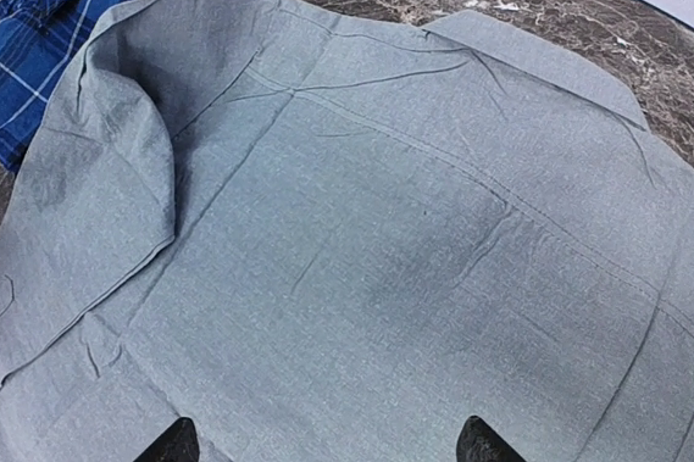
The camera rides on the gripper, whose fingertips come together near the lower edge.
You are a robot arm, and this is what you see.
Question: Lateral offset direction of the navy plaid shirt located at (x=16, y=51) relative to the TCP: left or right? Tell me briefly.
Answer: The navy plaid shirt? left.

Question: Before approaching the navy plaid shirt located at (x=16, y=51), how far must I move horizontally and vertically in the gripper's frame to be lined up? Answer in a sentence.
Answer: It's 27.8cm to the left and 11.0cm up in the gripper's frame.

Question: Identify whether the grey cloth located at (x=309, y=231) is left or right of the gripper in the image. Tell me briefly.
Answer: Looks like left.

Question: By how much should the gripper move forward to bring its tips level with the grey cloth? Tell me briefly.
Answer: 15.8cm more.

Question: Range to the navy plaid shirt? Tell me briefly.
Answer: Depth: 27.8cm.

